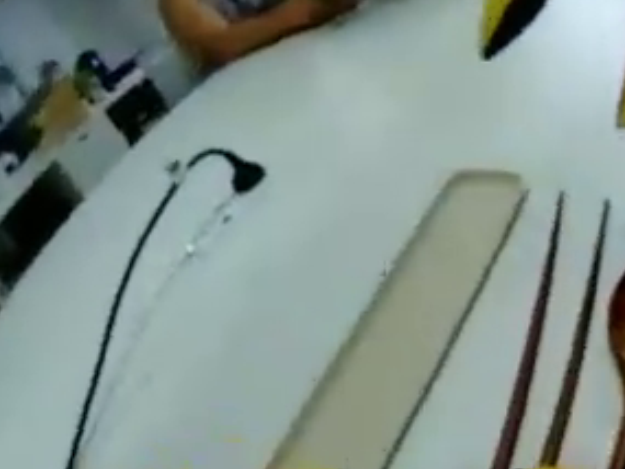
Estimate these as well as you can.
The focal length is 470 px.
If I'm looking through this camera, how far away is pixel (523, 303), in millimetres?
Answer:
About 203 mm.
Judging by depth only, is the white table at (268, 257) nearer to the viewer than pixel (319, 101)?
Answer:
Yes.
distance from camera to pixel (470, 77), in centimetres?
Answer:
About 40.7 cm.
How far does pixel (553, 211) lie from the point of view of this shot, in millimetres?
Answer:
About 234 mm.
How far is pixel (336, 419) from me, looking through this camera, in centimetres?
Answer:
About 21.2 cm.
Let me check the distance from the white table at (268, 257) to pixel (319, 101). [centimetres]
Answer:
About 26.4 cm.
